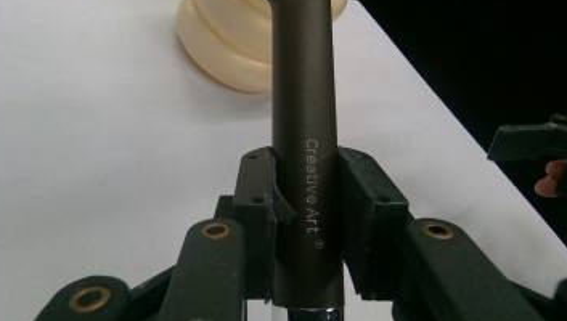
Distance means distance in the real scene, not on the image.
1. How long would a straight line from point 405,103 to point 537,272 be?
23.9 cm
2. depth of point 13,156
About 15.4 cm from the camera.
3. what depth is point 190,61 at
Estimated at 26.5 cm.
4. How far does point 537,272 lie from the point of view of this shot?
Roughly 38.7 cm from the viewpoint.
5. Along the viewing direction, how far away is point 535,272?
About 38.5 cm from the camera.
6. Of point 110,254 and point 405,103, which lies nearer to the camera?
Point 110,254.
